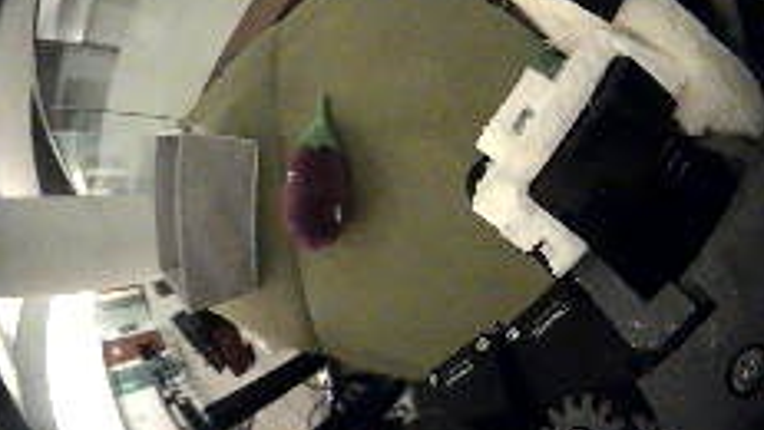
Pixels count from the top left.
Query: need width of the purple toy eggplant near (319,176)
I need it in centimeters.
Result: Just about 6.9 centimeters.
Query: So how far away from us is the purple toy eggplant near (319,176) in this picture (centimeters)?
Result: About 28.3 centimeters.
